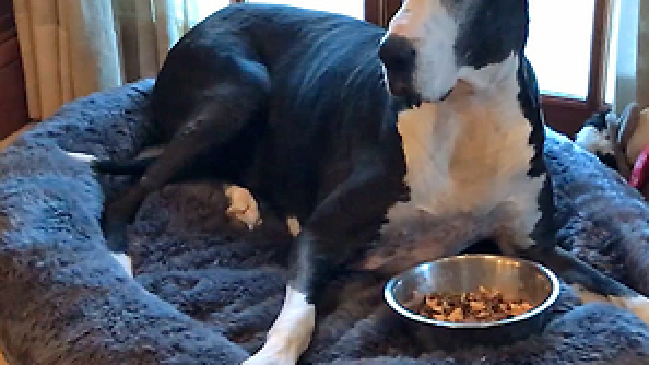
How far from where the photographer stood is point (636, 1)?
2489 mm

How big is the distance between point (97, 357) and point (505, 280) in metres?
0.66

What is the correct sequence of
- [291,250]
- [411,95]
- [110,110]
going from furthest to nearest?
[110,110] → [291,250] → [411,95]

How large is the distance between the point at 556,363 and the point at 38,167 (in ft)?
3.64

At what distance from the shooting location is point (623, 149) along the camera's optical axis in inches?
102

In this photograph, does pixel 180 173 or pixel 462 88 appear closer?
pixel 462 88

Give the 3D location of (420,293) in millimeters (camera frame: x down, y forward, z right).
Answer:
(182, 2076, 157)

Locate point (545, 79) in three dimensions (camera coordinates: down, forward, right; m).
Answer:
(-0.23, 2.84, 0.49)

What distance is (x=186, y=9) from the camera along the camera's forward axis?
297 centimetres

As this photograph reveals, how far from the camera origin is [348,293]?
7.17 feet

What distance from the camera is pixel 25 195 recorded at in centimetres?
235

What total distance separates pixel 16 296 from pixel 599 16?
1324 mm

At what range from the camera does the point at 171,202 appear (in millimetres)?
2478

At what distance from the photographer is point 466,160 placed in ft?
6.75

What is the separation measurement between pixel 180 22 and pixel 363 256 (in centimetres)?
101

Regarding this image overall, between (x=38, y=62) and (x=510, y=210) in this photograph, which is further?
(x=38, y=62)

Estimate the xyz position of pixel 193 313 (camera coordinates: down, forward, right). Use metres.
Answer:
(0.22, 2.20, -0.22)

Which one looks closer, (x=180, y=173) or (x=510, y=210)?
(x=510, y=210)

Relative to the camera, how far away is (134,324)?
6.55 ft

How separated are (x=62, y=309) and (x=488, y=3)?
828mm

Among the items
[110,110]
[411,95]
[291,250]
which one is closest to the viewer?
[411,95]

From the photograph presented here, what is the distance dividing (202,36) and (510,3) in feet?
2.83

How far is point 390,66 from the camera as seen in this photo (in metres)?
1.83
